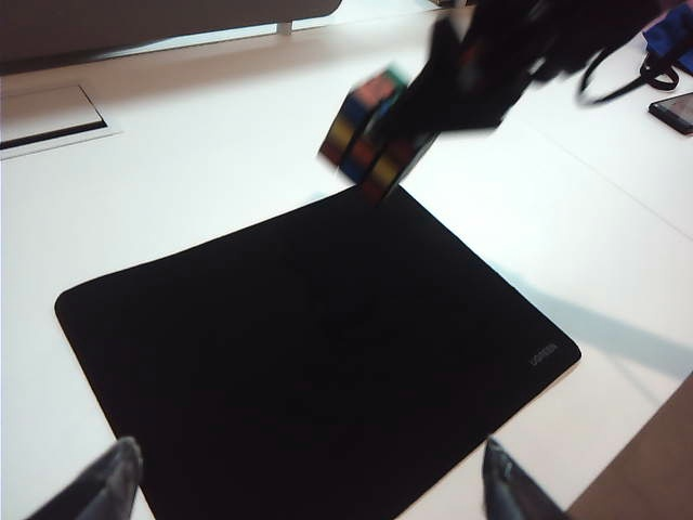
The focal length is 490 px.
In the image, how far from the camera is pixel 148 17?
2.020ft

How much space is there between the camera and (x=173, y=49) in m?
0.679

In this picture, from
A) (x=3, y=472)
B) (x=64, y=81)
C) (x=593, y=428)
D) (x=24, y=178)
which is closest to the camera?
(x=3, y=472)

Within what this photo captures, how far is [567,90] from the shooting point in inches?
32.15

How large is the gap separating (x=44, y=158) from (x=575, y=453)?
0.559 metres

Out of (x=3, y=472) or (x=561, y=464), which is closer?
(x=3, y=472)

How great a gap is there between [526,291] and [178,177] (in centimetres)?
37.7

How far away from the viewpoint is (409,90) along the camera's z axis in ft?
0.928

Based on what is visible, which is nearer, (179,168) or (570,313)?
(570,313)

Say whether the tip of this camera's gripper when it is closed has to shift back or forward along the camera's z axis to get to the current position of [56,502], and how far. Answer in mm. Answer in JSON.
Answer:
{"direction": "back", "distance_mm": 17}

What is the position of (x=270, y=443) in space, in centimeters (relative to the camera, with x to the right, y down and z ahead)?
(-6.1, 12.9, 34.9)

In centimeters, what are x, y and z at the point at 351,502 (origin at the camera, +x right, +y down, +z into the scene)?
(-0.3, 16.3, 33.4)

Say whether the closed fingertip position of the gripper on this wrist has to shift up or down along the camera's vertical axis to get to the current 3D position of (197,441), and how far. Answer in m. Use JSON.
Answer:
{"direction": "down", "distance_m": 0.087}

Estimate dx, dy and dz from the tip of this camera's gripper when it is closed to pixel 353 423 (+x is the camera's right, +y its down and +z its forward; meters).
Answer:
(0.008, 0.084, 0.275)

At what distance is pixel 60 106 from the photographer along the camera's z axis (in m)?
0.554

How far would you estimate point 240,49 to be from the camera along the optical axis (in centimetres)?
71.2

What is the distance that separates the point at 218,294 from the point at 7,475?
0.614 feet

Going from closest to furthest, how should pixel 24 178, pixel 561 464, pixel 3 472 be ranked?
pixel 3 472
pixel 561 464
pixel 24 178

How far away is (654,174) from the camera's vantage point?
68.8 centimetres

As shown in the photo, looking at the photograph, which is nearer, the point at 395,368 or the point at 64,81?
the point at 395,368

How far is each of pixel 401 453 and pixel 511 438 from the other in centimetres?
9.3

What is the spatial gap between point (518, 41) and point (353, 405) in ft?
0.887

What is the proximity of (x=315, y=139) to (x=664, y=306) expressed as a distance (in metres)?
0.429

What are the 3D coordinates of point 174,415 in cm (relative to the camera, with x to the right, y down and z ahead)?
(-12.8, 10.9, 35.0)

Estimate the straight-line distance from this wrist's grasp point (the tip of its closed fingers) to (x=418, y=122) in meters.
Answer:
0.240

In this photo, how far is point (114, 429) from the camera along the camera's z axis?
337mm

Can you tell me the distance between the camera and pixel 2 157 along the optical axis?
0.486m
